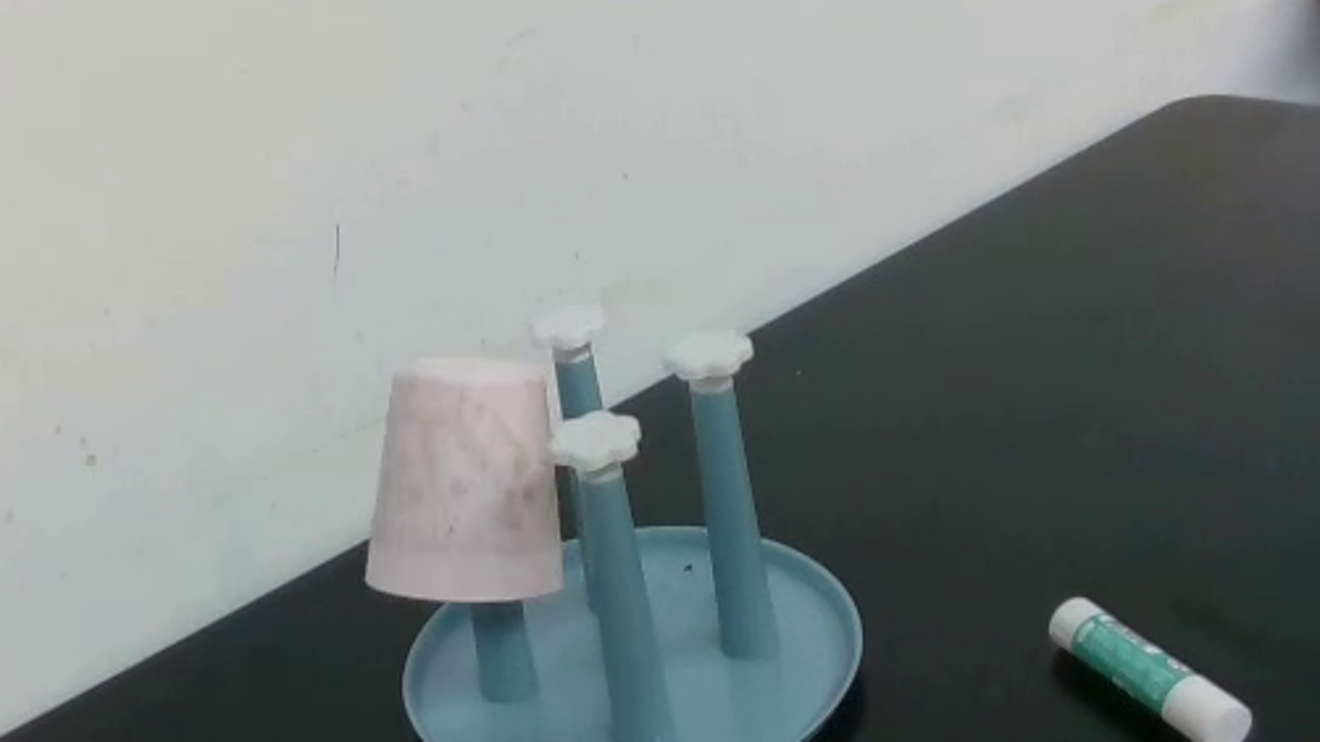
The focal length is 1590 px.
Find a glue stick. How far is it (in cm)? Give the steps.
Position in the image: (1168, 688)
Edge pixels: (1057, 608), (1241, 740)
Size in the image = √((1241 - 1057)² + (740 - 608)²) = 226 px
Real size ≈ 8.9 cm
Distance from the camera = focal length × real size / size in the image = 1590 × 8.9 / 226 = 62.6 cm
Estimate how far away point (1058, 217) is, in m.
1.03
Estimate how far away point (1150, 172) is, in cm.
106.3
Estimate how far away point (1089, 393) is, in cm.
82.0
